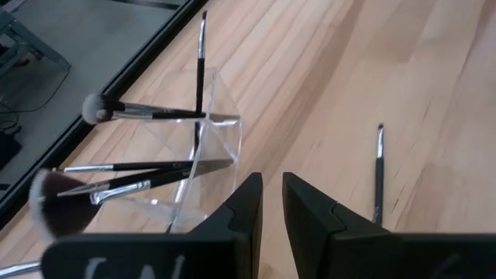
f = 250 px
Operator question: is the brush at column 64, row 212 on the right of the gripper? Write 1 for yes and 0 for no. 0
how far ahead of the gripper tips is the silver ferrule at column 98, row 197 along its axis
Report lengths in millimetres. 47 millimetres.
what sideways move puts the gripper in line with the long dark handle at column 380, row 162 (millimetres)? Right by 103 millimetres.
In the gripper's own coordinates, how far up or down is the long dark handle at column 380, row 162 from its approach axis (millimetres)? Down by 36 millimetres.
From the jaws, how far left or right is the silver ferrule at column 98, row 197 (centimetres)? Left by 11.2 centimetres.
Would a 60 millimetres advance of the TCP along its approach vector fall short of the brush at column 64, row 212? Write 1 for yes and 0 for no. 0
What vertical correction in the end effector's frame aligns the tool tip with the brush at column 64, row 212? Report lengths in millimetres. Down by 36 millimetres.
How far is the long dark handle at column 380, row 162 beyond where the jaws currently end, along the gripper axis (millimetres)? 103 millimetres.
